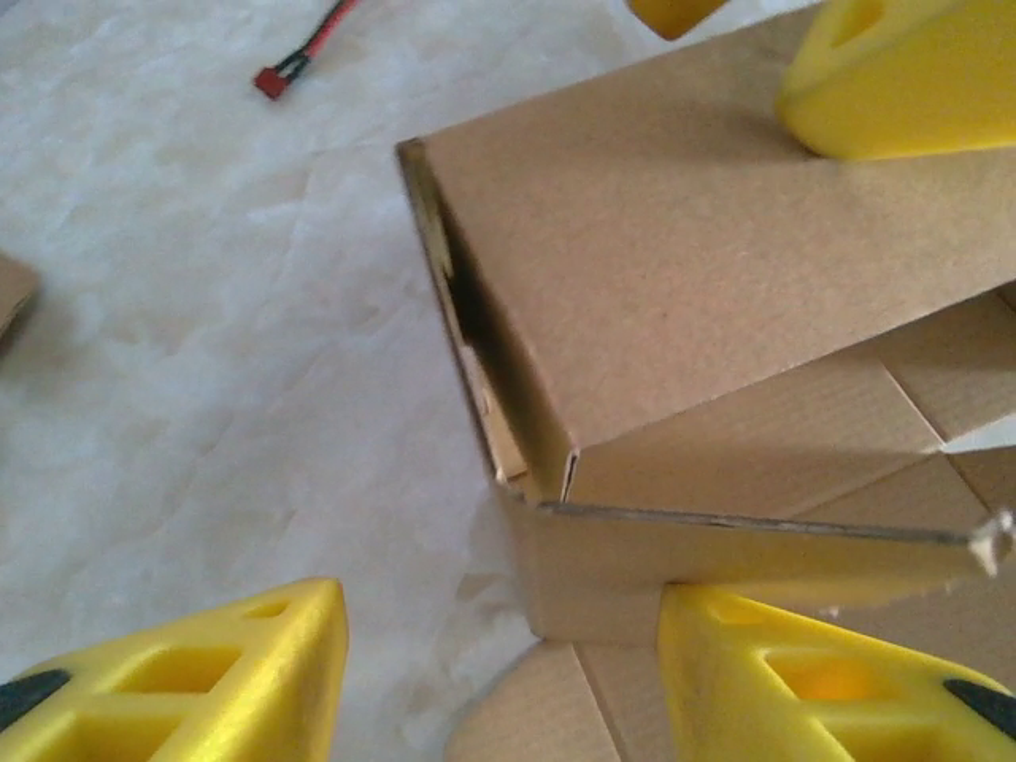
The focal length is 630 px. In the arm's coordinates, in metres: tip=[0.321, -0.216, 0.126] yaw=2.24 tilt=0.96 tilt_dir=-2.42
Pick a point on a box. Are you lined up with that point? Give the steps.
Box: pixel (699, 304)
Where the gripper would land, going straight down: (526, 672)
Error right in the picture ≈ 0.026 m
Error up in the picture ≈ 0.030 m
Picture right, in the arm's axes = (cos(yaw), sin(yaw)) = (cos(2.24), sin(2.24)) = (-0.620, 0.784)
Picture up, in the arm's axes = (-sin(yaw), cos(yaw)) = (-0.784, -0.620)
Move = error right × picture right + error up × picture up = 0.026 × (-0.620, 0.784) + 0.030 × (-0.784, -0.620) = (-0.040, 0.002) m
New position = tip + move = (0.321, -0.216) + (-0.040, 0.002) = (0.281, -0.214) m
Distance to move = √((-0.040)² + 0.002²) = 0.040 m
Lined up (within 0.02 m)? 0.040 ≥ 0.02, so no
